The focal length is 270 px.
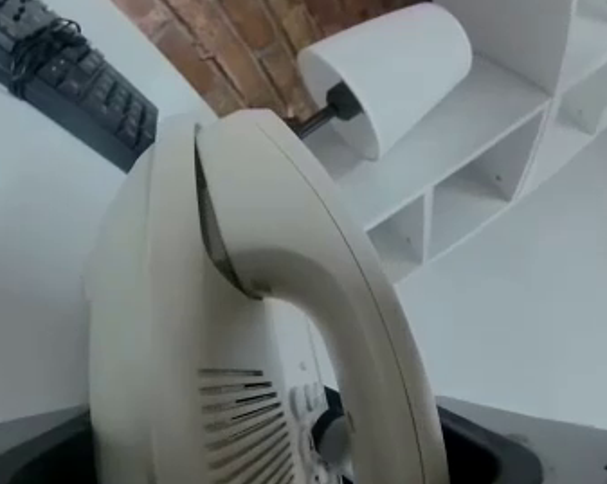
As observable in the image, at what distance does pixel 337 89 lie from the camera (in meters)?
0.311

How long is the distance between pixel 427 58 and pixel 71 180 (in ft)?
1.155

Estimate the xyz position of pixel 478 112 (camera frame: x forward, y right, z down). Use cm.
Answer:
(35.2, 25.0, -18.5)

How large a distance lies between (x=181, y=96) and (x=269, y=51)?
183mm

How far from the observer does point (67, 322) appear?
9.9 cm

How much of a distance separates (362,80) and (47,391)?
329 mm

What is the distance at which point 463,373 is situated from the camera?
643 millimetres

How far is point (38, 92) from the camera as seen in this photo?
0.127m

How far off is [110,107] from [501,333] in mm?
905

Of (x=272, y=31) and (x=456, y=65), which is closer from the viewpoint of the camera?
(x=456, y=65)

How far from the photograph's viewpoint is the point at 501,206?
54.9 cm

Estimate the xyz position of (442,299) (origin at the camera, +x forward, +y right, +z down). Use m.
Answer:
(0.745, 0.398, 0.156)

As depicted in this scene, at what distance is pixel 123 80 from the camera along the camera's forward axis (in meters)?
0.237

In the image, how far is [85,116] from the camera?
0.520 feet

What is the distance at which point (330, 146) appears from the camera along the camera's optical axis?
1.374 ft

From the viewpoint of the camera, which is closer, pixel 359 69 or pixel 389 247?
pixel 359 69

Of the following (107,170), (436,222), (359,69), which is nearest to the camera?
(107,170)

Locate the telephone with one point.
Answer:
(251,407)
